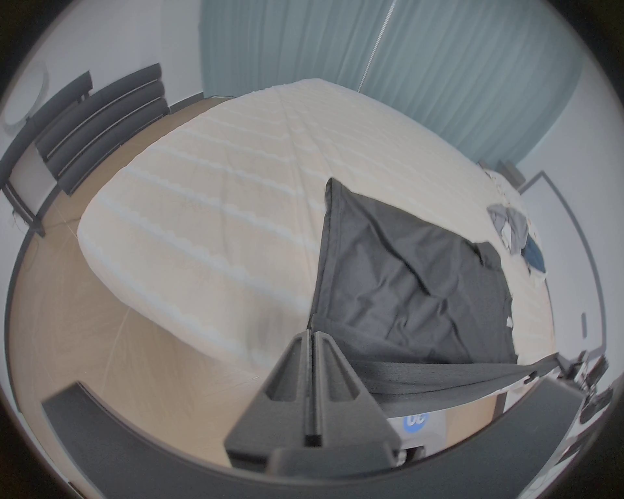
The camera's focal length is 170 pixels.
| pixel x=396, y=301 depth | 210 millimetres |
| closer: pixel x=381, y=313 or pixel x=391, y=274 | pixel x=381, y=313 |
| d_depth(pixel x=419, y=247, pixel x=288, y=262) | 54 millimetres |
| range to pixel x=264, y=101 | 443 millimetres |
